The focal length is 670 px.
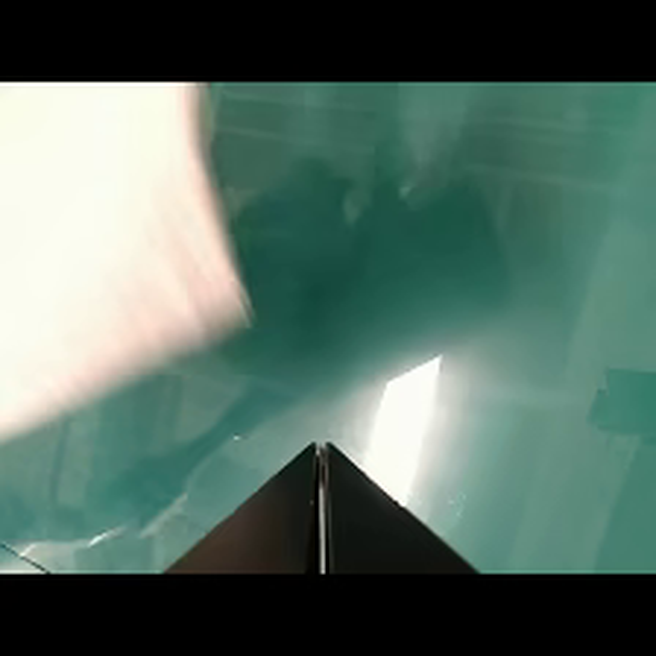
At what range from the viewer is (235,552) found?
110mm

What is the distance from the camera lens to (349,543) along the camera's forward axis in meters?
0.116

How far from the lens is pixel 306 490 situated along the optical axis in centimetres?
13.8

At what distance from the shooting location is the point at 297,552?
12.2 cm

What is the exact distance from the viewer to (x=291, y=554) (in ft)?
0.384

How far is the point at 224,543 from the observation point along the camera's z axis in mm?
114

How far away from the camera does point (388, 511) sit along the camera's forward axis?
126mm

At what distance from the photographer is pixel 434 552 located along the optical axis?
0.357 feet
